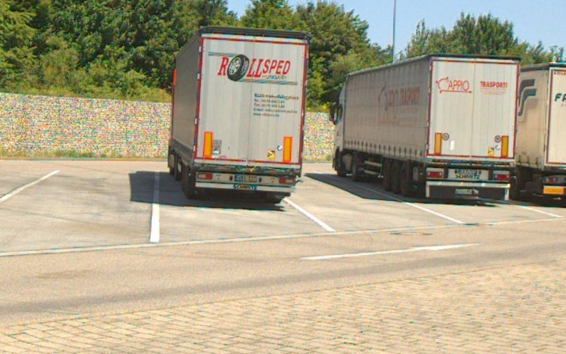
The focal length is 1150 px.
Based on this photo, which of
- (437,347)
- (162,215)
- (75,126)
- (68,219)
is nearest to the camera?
(437,347)

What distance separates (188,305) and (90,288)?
2534mm

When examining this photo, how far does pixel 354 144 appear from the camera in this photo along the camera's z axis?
4363 cm

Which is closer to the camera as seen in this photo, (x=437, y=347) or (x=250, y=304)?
(x=437, y=347)

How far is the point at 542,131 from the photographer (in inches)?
1344

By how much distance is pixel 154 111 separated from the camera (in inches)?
2192

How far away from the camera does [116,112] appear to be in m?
53.7

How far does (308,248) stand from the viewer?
18.2m

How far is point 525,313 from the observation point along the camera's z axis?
1042cm

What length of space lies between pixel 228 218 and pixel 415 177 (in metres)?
11.4

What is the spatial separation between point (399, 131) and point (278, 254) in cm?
1975

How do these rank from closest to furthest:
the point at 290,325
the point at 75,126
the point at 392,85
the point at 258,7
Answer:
the point at 290,325
the point at 392,85
the point at 75,126
the point at 258,7

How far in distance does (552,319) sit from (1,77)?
44.4m

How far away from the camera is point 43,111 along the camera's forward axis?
50341 millimetres

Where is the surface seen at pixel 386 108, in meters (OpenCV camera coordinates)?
(3.37, -2.14, 38.30)

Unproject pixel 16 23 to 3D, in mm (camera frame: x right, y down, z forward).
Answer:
(-12290, -6714, 52027)

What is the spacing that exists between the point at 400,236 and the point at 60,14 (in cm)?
3712

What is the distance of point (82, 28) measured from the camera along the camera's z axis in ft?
185

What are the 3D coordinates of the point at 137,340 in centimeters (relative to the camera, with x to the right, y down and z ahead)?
(-104, 111, 813)

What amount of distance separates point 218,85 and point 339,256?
10.5 meters

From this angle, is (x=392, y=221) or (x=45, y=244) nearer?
(x=45, y=244)

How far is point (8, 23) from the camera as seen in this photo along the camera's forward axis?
52.5 m

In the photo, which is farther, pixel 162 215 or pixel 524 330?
pixel 162 215
